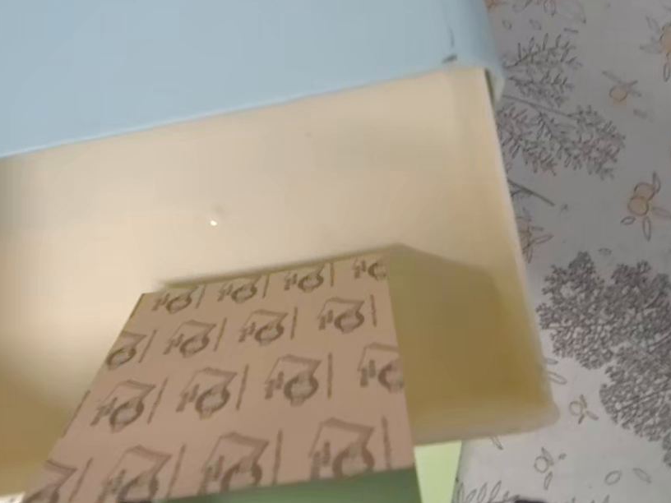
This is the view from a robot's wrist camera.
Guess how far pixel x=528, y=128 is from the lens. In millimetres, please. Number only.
293
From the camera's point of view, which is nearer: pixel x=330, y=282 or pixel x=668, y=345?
pixel x=330, y=282
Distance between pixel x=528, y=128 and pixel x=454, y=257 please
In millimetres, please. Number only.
163
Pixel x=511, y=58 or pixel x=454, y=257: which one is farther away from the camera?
pixel x=511, y=58
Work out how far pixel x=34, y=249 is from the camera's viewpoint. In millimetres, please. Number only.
177
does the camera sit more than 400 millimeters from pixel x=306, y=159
No
